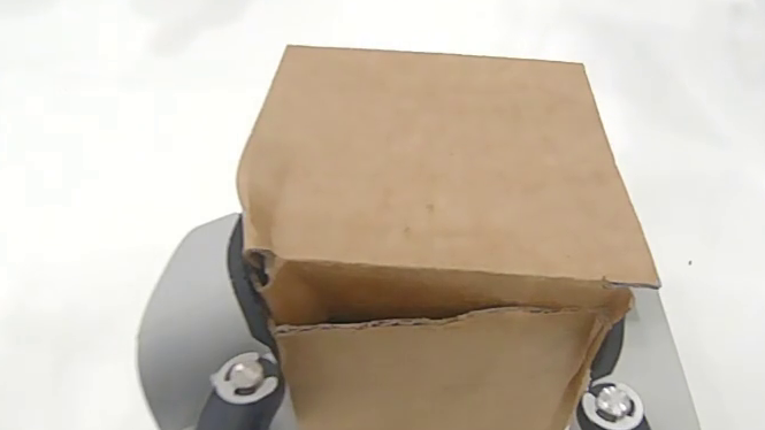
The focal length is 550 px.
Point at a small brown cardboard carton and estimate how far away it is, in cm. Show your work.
Position in the image: (445, 247)
Edge pixels: (246, 250), (648, 250)
Apparent span = 648 − 246 = 402 px
Real span ≈ 7.2 cm
Distance = focal length × real span ÷ apparent span = 550 × 7.2 ÷ 402 = 9.9 cm
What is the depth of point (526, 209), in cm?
10.6
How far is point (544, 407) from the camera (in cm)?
13.2
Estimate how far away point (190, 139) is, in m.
0.238
